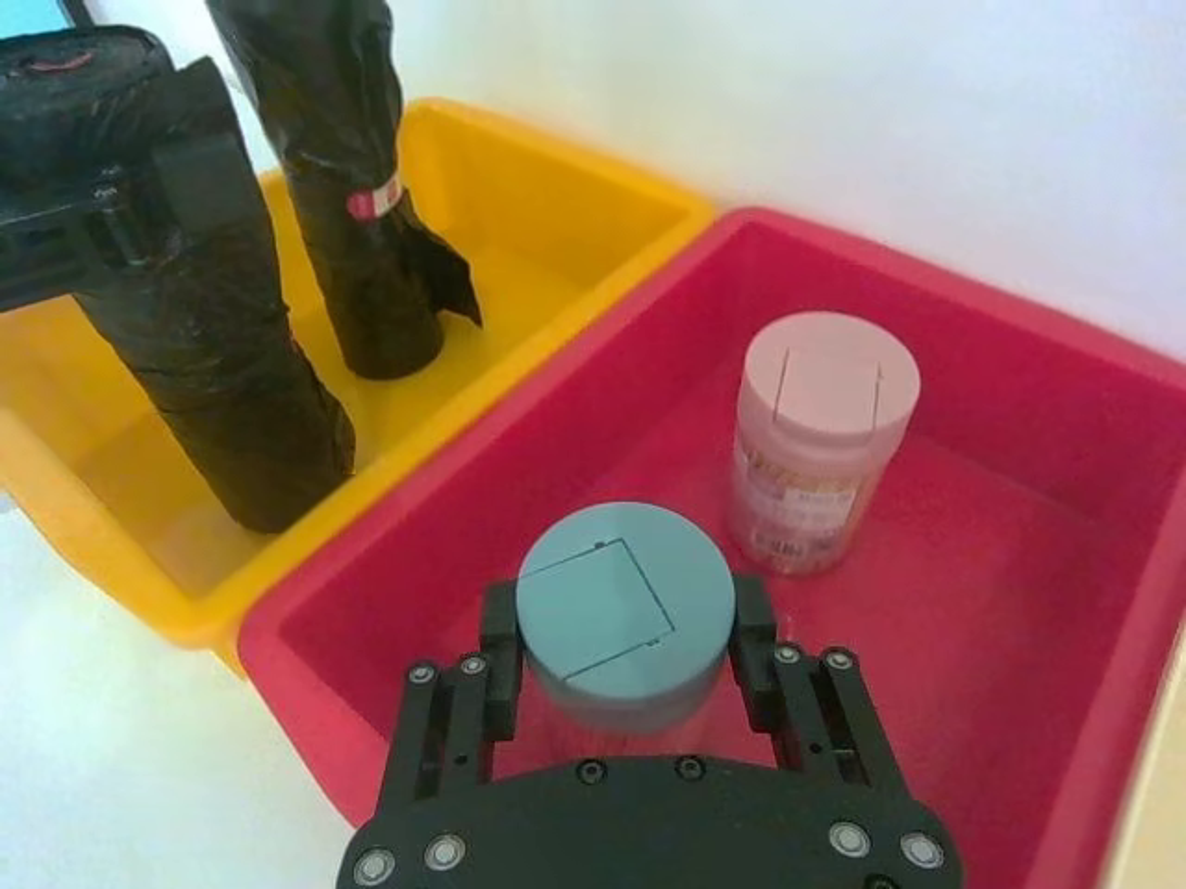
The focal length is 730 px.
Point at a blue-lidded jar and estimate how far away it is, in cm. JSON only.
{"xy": [621, 601], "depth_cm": 15.4}
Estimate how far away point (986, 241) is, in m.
0.250
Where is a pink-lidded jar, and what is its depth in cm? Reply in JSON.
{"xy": [816, 436], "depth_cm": 19.8}
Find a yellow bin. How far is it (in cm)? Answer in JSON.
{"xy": [102, 528], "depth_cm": 19.6}
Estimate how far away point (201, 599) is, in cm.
18.1
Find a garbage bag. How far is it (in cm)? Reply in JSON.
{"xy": [232, 389], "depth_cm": 21.4}
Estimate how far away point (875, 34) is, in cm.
23.2
